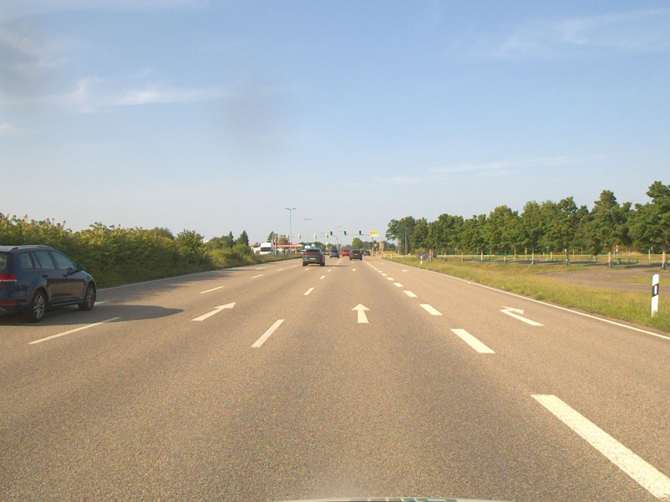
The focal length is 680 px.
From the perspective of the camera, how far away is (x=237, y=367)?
29.2ft

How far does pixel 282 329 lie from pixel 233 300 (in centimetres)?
705

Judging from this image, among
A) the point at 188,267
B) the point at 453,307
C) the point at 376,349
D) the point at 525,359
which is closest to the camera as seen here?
the point at 525,359

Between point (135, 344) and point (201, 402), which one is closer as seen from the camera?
point (201, 402)

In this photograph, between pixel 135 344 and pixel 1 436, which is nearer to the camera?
pixel 1 436

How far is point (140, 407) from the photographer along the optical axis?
664 cm

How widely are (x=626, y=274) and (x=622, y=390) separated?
5777 cm

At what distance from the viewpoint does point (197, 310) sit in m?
16.7

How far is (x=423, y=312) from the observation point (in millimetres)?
16695

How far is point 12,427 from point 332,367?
13.1ft

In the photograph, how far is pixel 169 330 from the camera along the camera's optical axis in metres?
12.7

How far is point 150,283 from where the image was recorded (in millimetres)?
28074

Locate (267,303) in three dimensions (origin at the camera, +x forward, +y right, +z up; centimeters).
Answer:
(1900, -188, -139)

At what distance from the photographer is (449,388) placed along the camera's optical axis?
7490 mm

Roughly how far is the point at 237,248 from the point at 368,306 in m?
49.3

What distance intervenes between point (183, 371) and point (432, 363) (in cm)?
328

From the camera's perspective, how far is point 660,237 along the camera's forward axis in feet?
206

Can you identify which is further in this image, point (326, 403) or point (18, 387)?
point (18, 387)

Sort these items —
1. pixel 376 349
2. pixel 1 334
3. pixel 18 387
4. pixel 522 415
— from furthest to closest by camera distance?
pixel 1 334, pixel 376 349, pixel 18 387, pixel 522 415

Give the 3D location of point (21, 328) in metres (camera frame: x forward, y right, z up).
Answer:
(12.88, -5.82, -1.38)

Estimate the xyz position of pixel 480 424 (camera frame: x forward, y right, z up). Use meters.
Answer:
(6.03, 1.31, -1.49)

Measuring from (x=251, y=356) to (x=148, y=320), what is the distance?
17.9ft

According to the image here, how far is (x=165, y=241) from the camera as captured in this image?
127 feet
